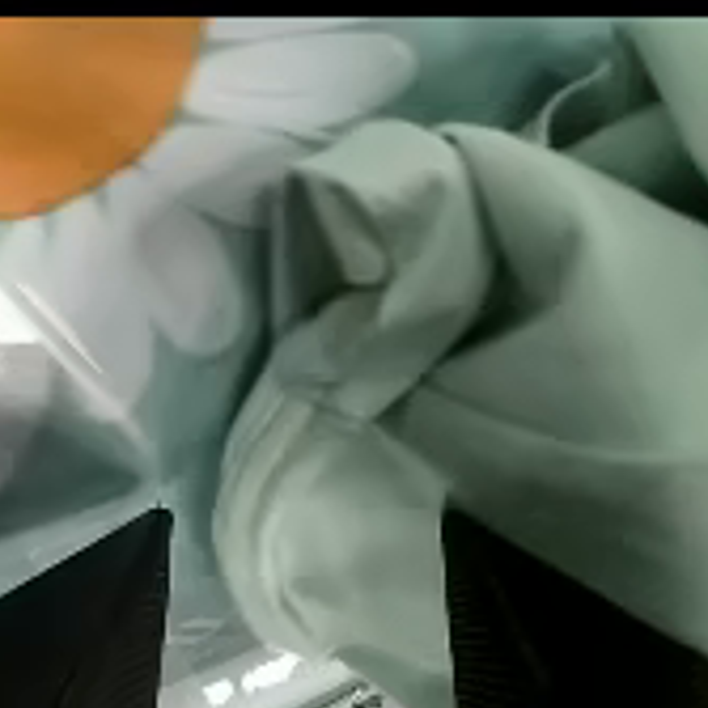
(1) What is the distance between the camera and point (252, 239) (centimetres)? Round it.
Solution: Maybe 15 centimetres.
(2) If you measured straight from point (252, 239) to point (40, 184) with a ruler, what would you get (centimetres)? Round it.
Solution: Looks like 4 centimetres.
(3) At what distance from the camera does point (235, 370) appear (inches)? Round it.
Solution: I'd say 6 inches.
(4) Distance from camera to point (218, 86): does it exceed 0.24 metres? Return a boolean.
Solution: false
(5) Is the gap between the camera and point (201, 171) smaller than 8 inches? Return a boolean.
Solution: true
